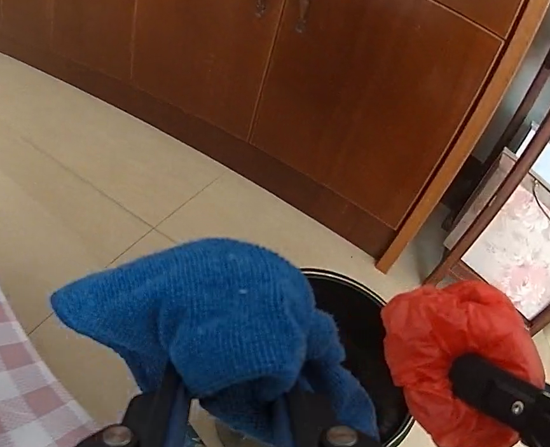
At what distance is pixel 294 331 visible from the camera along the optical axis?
0.092 meters

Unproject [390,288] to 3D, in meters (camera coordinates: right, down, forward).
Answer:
(0.257, 0.138, 0.827)

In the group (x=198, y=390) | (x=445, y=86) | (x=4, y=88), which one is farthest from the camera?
(x=4, y=88)

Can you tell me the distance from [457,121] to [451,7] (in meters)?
0.196

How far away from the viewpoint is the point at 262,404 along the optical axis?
0.094m

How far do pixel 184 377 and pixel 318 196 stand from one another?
789mm

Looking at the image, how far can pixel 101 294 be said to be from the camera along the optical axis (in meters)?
0.100

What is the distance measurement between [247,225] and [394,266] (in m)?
0.356

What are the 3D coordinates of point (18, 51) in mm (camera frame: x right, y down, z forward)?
(-926, -681, 1124)

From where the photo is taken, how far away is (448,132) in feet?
2.065

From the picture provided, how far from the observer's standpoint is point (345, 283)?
47.8cm

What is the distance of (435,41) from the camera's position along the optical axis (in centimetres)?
55.3

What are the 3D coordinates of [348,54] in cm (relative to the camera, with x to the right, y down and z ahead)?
(13.7, -30.5, 64.6)

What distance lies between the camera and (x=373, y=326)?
485 mm

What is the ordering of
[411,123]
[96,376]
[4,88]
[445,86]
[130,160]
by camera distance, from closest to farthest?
1. [96,376]
2. [445,86]
3. [411,123]
4. [130,160]
5. [4,88]

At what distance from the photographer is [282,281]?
4.02 inches

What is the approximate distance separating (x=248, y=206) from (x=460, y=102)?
510 millimetres

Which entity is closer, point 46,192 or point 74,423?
point 74,423

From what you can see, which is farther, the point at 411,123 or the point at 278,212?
the point at 278,212

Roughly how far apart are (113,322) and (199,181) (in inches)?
32.46

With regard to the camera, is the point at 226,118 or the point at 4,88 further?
the point at 4,88

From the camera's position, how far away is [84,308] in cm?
9.9

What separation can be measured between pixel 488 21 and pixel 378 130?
0.300 metres
